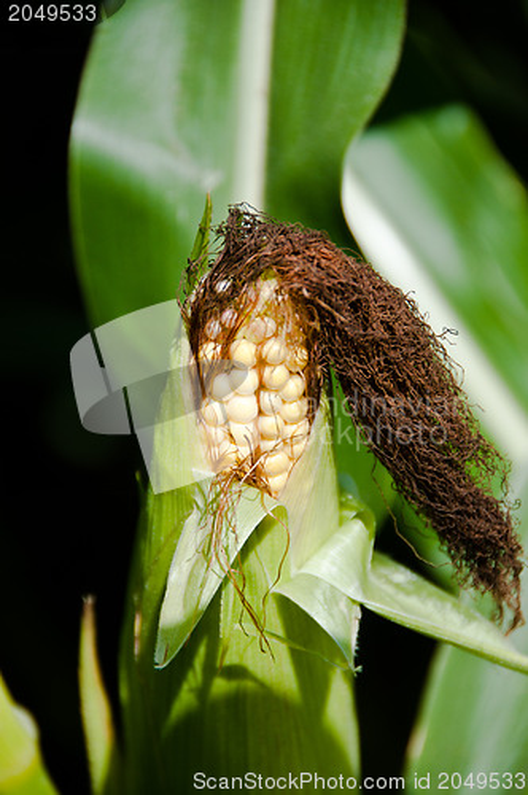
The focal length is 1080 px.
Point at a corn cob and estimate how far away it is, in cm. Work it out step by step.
Pixel: (255, 388)
Endpoints: (255, 482), (256, 280)
Apparent size = sqrt((256 - 255)^2 + (482 - 280)^2) = 202 px
True size ≈ 6.5 cm
Distance from the camera = focal length * true size / apparent size = 1080 * 6.5 / 202 = 34.8 cm
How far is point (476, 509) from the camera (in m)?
0.390
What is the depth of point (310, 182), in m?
0.449
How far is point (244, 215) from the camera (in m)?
0.369
